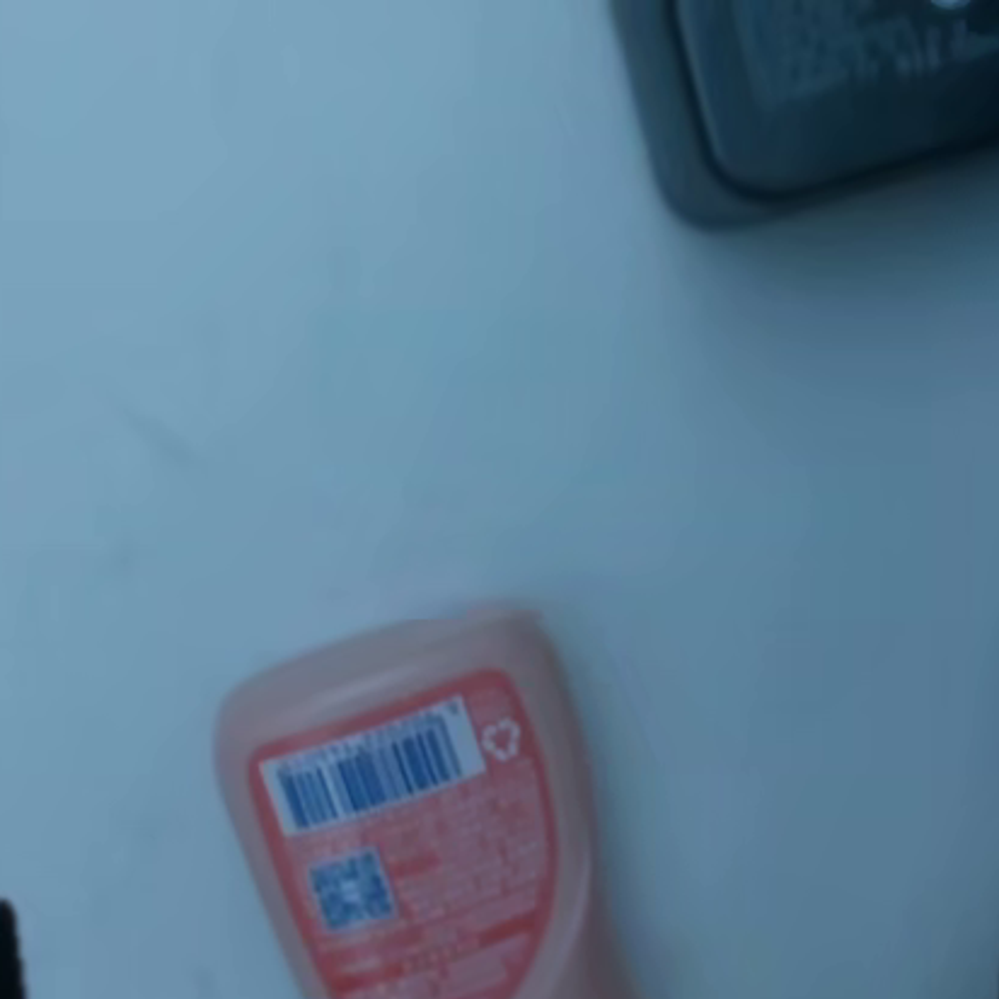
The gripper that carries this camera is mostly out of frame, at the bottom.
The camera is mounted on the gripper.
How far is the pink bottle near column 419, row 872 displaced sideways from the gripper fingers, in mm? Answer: I'd say 11 mm to the left.
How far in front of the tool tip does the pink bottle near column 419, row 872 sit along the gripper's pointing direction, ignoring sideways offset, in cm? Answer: 8.2 cm along the approach axis.
